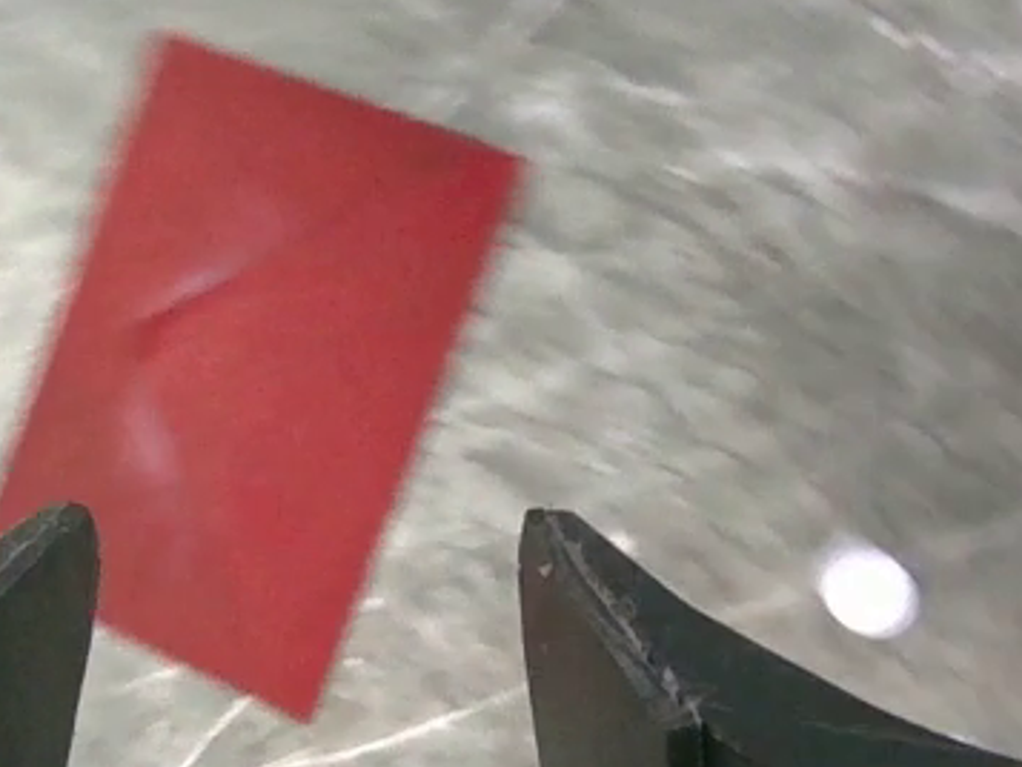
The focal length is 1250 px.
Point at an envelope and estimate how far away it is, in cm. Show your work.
Position in the image: (296, 224)
Endpoints: (136, 640), (345, 95)
Size in the image = sqrt((345 - 136)^2 + (640 - 95)^2) = 584 px
Actual size ≈ 16.4 cm
Depth = focal length * actual size / size in the image = 1250 * 16.4 / 584 = 35.1 cm
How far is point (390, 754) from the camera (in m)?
0.343
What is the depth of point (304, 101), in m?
0.338
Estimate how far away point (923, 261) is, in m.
0.309
